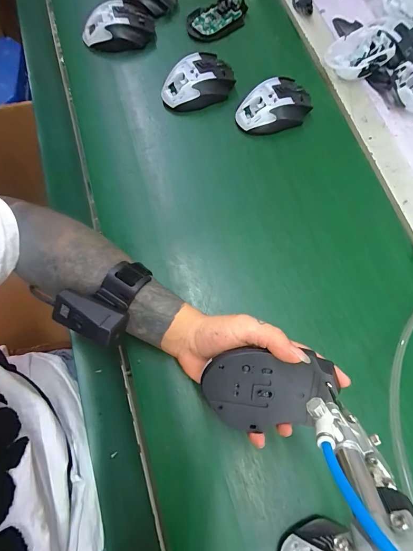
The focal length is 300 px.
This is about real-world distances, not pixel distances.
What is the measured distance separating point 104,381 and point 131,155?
0.311 metres

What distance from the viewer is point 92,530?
15.00 inches

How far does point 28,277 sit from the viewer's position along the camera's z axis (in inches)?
12.57

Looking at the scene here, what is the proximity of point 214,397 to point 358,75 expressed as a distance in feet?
1.741

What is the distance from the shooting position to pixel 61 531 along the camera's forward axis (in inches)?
13.70

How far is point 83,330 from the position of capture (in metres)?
0.266

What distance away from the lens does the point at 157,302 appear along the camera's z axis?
300 millimetres

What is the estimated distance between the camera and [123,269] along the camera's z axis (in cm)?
30.6

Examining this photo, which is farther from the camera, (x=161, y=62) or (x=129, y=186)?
(x=161, y=62)

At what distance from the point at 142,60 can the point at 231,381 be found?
20.86 inches

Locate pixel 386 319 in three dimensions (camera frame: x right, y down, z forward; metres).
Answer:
(0.231, 0.056, 0.382)

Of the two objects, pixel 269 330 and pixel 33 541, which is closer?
pixel 269 330

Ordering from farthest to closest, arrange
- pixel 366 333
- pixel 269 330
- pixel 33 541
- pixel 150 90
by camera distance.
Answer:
pixel 150 90
pixel 366 333
pixel 33 541
pixel 269 330

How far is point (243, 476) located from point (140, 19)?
2.204ft

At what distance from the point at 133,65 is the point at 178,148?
0.618 feet

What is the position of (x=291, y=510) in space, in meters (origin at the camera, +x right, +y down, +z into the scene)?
(0.088, 0.241, 0.310)

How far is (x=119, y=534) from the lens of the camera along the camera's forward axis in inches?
11.42

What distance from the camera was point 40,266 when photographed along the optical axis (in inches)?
11.77

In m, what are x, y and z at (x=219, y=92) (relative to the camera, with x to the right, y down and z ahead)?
(0.020, -0.285, 0.458)

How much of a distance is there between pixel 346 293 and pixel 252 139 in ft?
0.863

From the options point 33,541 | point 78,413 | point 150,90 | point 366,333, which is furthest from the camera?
point 150,90

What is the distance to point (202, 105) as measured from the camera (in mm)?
460
